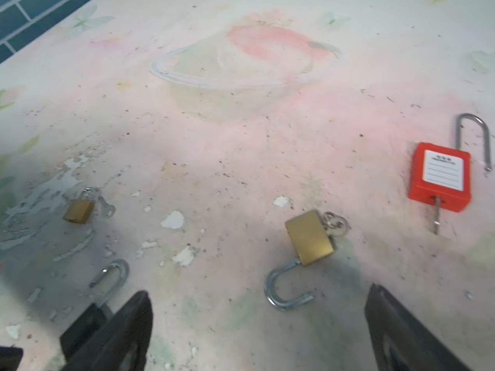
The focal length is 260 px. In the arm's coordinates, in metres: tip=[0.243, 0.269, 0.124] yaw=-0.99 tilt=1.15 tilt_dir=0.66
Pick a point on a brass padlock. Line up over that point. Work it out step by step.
Brass padlock: pixel (308, 228)
Spot straight below the gripper: (282, 338)
Offset right in the image ≈ 0.027 m
Offset up in the image ≈ 0.068 m
Image right, in the arm's axes = (cos(yaw), sin(yaw)) = (cos(-0.99), sin(-0.99)) = (0.549, -0.836)
Image up, in the arm's axes = (-sin(yaw), cos(yaw)) = (0.836, 0.549)
Move = offset right * image right + offset up * image up = 0.027 * (0.549, -0.836) + 0.068 * (0.836, 0.549) = (0.072, 0.015) m
Goal = tip + move = (0.243, 0.269) + (0.072, 0.015) = (0.315, 0.284) m
Length of the move = sqrt(0.072^2 + 0.015^2) = 0.074 m
Lined up already (within 0.02 m)? 0.074 >= 0.02, so no
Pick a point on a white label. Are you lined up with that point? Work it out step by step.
White label: pixel (443, 166)
Spot straight below the gripper: (282, 338)
Offset right in the image ≈ 0.141 m
Offset up in the image ≈ 0.106 m
Image right, in the arm's axes = (cos(yaw), sin(yaw)) = (cos(-0.99), sin(-0.99)) = (0.549, -0.836)
Image up, in the arm's axes = (-sin(yaw), cos(yaw)) = (0.836, 0.549)
Move = offset right * image right + offset up * image up = 0.141 * (0.549, -0.836) + 0.106 * (0.836, 0.549) = (0.166, -0.060) m
Goal = tip + move = (0.243, 0.269) + (0.166, -0.060) = (0.409, 0.209) m
Length of the move = sqrt(0.166^2 + (-0.060)^2) = 0.177 m
Lined up (within 0.02 m)? 0.177 >= 0.02, so no
